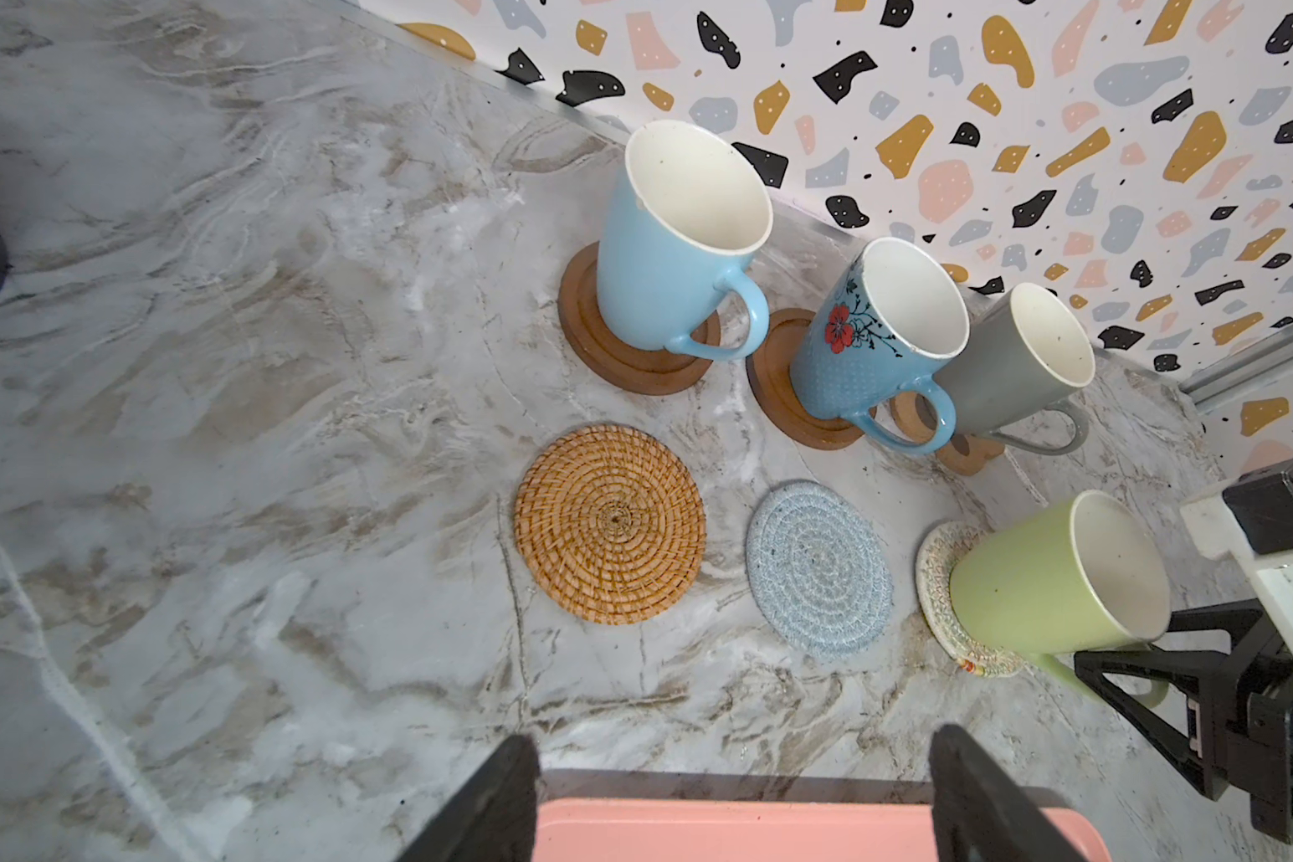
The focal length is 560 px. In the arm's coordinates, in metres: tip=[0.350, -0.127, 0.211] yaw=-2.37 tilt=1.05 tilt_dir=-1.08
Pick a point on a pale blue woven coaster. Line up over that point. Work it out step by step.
Pale blue woven coaster: at (818, 568)
Going straight down, the gripper lands at: (529, 787)
Gap right in the picture ≈ 0.155 m
Gap up in the picture ≈ 0.111 m
Picture right, in the arm's axes = (cos(yaw), sin(yaw)) = (cos(-2.37), sin(-2.37)) = (-0.717, -0.697)
Picture up, in the arm's axes = (-sin(yaw), cos(yaw)) = (0.697, -0.717)
Move = gap right · picture right + gap up · picture up = 0.155 · (-0.717, -0.697) + 0.111 · (0.697, -0.717) = (-0.034, -0.188) m
Goal = tip + move = (0.350, -0.127) + (-0.034, -0.188) = (0.316, -0.315) m
Distance to move = √((-0.034)² + (-0.188)²) = 0.191 m
Lined up to begin with (within 0.02 m)? 0.191 ≥ 0.02, so no
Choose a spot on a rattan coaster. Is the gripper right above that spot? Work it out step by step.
Rattan coaster: at (610, 522)
Going straight down, the gripper lands at: (529, 787)
Gap right in the picture ≈ 0.022 m
Gap up in the picture ≈ 0.118 m
Picture right, in the arm's axes = (cos(yaw), sin(yaw)) = (cos(-2.37), sin(-2.37)) = (-0.717, -0.697)
Picture up, in the arm's axes = (-sin(yaw), cos(yaw)) = (0.697, -0.717)
Move = gap right · picture right + gap up · picture up = 0.022 · (-0.717, -0.697) + 0.118 · (0.697, -0.717) = (0.066, -0.100) m
Goal = tip + move = (0.350, -0.127) + (0.066, -0.100) = (0.416, -0.227) m
Distance to move = √(0.066² + (-0.100)²) = 0.120 m
Lined up (within 0.02 m)? 0.120 ≥ 0.02, so no
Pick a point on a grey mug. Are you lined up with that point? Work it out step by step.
Grey mug: at (1016, 370)
Going straight down, the gripper lands at: (529, 787)
Gap right in the picture ≈ 0.268 m
Gap up in the picture ≈ 0.230 m
Picture right, in the arm's axes = (cos(yaw), sin(yaw)) = (cos(-2.37), sin(-2.37)) = (-0.717, -0.697)
Picture up, in the arm's axes = (-sin(yaw), cos(yaw)) = (0.697, -0.717)
Move = gap right · picture right + gap up · picture up = 0.268 · (-0.717, -0.697) + 0.230 · (0.697, -0.717) = (-0.032, -0.352) m
Goal = tip + move = (0.350, -0.127) + (-0.032, -0.352) = (0.318, -0.479) m
Distance to move = √((-0.032)² + (-0.352)²) = 0.353 m
Lined up (within 0.02 m)? 0.353 ≥ 0.02, so no
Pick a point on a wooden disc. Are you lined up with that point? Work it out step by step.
Wooden disc: at (600, 353)
Going straight down, the gripper lands at: (529, 787)
Gap right in the picture ≈ 0.003 m
Gap up in the picture ≈ 0.214 m
Picture right, in the arm's axes = (cos(yaw), sin(yaw)) = (cos(-2.37), sin(-2.37)) = (-0.717, -0.697)
Picture up, in the arm's axes = (-sin(yaw), cos(yaw)) = (0.697, -0.717)
Move = gap right · picture right + gap up · picture up = 0.003 · (-0.717, -0.697) + 0.214 · (0.697, -0.717) = (0.147, -0.156) m
Goal = tip + move = (0.350, -0.127) + (0.147, -0.156) = (0.497, -0.283) m
Distance to move = √(0.147² + (-0.156)²) = 0.214 m
Lined up (within 0.02 m)? 0.214 ≥ 0.02, so no
